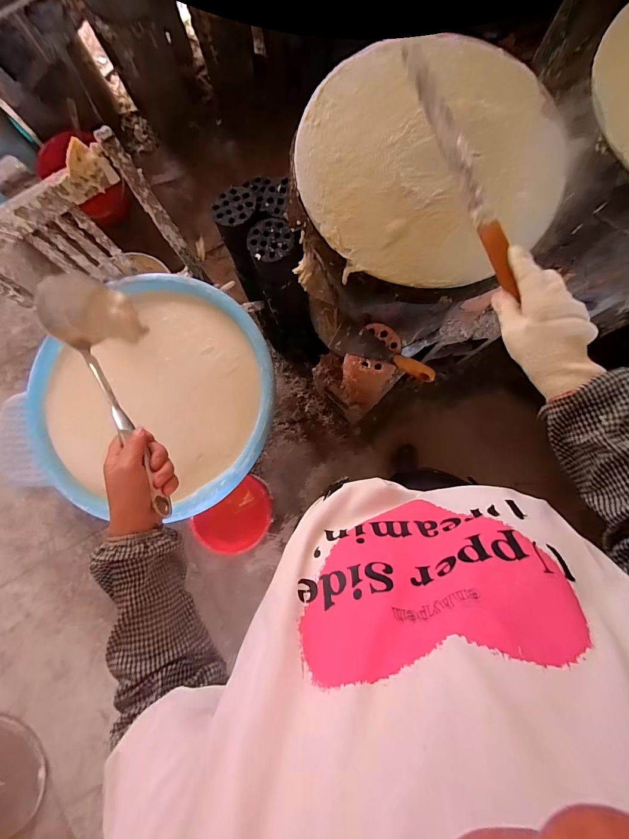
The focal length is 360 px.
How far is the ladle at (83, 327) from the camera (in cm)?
45.3
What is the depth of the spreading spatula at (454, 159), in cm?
42.6
